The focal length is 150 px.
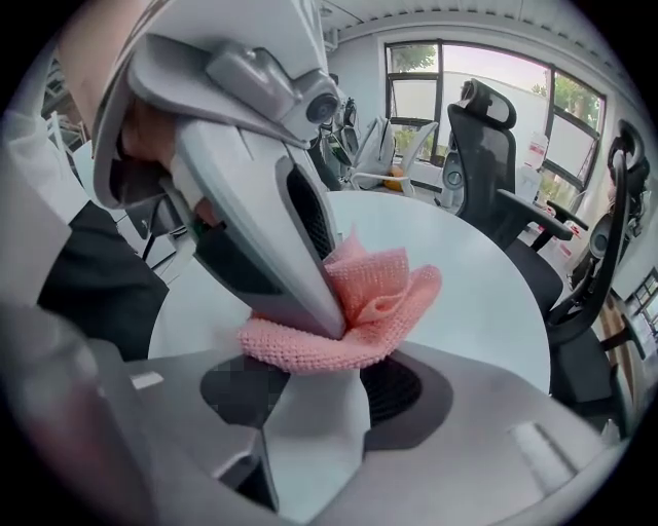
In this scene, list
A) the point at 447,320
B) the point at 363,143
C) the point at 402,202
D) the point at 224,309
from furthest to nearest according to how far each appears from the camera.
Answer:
the point at 363,143, the point at 402,202, the point at 224,309, the point at 447,320

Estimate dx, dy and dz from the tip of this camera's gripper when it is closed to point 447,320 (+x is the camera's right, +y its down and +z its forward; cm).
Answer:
(11.7, 0.3, 1.1)

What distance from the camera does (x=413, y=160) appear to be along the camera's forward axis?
68.6 centimetres

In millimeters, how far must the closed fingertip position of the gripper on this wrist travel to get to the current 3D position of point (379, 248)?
133

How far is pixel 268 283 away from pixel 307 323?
3.3 cm

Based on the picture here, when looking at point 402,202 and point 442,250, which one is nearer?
point 442,250

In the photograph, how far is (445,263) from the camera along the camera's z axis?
6.49 inches

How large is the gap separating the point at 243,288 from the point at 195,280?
17.8 cm

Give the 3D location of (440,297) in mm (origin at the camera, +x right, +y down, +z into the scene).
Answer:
(114, 38, 135)

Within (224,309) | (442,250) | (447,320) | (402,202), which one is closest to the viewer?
(447,320)

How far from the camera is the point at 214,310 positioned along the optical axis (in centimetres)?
13.8

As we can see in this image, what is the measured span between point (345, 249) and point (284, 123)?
0.278 feet

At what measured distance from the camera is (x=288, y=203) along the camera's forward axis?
63 millimetres

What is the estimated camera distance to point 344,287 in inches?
3.38

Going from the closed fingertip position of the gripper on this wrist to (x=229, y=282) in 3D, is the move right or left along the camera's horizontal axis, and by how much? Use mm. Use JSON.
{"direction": "left", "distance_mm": 35}

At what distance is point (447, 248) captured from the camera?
0.599 ft

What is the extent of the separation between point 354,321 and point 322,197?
0.083m

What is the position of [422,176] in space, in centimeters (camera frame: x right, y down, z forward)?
(165.3, -147.8, 230.1)

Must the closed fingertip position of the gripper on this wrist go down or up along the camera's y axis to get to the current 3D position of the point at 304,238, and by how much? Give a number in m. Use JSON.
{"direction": "up", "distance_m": 0.062}

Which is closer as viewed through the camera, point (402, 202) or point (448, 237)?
point (448, 237)

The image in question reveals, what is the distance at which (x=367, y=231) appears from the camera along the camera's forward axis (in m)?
0.222

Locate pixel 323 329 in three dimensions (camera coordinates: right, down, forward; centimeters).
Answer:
(-0.3, 3.7, 7.9)

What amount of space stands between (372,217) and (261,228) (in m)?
0.234

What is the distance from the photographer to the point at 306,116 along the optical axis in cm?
7.3

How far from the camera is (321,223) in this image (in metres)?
0.101

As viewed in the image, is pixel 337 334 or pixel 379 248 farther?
pixel 379 248

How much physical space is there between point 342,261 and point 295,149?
0.080m
